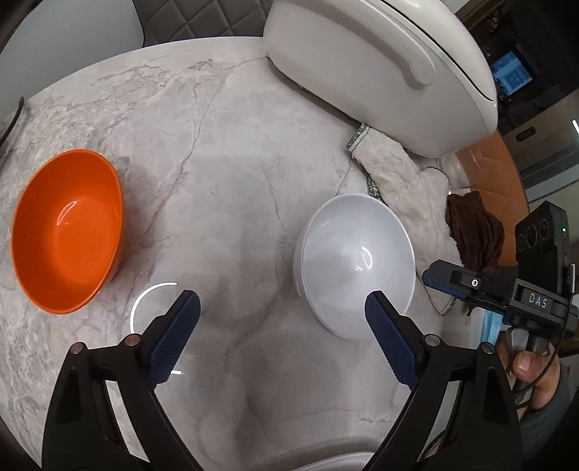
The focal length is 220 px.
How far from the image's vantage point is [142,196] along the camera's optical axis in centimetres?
14.8

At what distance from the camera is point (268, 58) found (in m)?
0.237

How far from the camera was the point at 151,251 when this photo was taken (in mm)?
142

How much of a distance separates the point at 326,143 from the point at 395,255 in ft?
0.440

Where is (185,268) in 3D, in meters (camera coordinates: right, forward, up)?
(-0.069, 0.148, -0.025)

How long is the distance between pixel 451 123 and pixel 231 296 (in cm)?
25.6

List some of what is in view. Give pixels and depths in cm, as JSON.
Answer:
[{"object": "white bowl", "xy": [356, 265], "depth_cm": 19.9}]

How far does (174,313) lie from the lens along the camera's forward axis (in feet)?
0.279

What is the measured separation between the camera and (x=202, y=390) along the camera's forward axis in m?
0.128

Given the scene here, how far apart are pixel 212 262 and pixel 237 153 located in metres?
0.095

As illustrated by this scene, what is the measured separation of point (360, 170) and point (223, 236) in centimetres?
16.5

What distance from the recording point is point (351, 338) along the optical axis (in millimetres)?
153

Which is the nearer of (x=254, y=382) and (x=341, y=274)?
(x=254, y=382)

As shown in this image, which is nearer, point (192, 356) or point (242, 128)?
point (192, 356)

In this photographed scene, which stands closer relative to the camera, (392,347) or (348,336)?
(392,347)

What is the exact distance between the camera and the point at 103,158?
98 millimetres

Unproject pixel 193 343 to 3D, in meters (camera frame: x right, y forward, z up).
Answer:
(-0.063, 0.137, -0.078)

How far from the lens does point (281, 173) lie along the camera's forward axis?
0.639 feet
